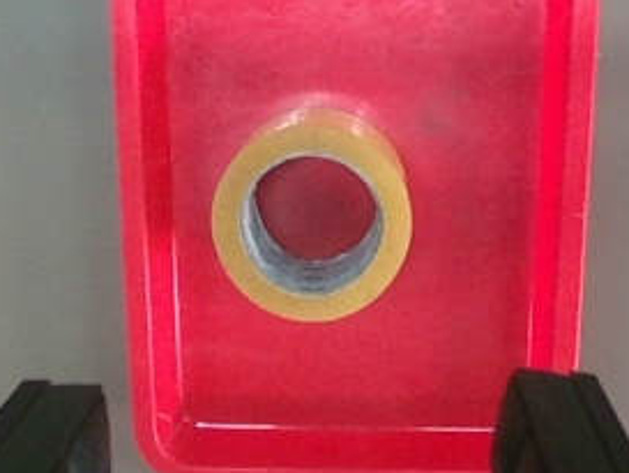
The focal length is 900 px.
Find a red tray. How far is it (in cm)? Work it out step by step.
Location: (448, 44)
Endpoints: (123, 208), (584, 212)
Apparent size = sqrt((584 - 123)^2 + (212 - 208)^2) = 461 px
Physical size ≈ 26.3 cm
Depth = focal length * physical size / apparent size = 900 * 26.3 / 461 = 51.3 cm
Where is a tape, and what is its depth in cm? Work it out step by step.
Location: (309, 291)
Endpoints: (267, 124), (359, 308)
Apparent size = sqrt((359 - 267)^2 + (308 - 124)^2) = 206 px
Physical size ≈ 11.5 cm
Depth = focal length * physical size / apparent size = 900 * 11.5 / 206 = 50.2 cm
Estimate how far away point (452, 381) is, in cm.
55.9
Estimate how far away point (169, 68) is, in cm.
52.2
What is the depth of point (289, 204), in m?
0.539
